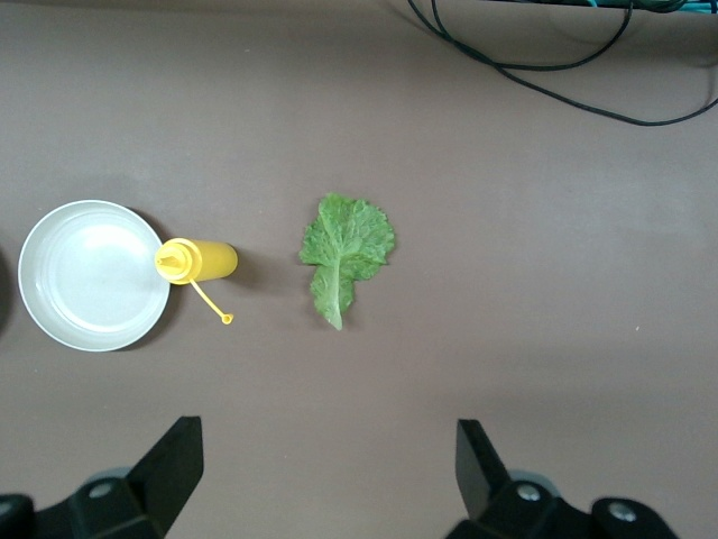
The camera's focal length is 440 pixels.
What's the camera depth reading for the green lettuce leaf near (344, 252)? (in mm)
563 mm
The spot at pixel (569, 226) closer than 300 mm to the lens? Reply YES or NO.
NO
How much distance separates the camera from the spot at pixel (617, 107)? (in mm)
574 mm
Estimate the distance from the camera to the spot at pixel (558, 186). (in mm)
580 mm
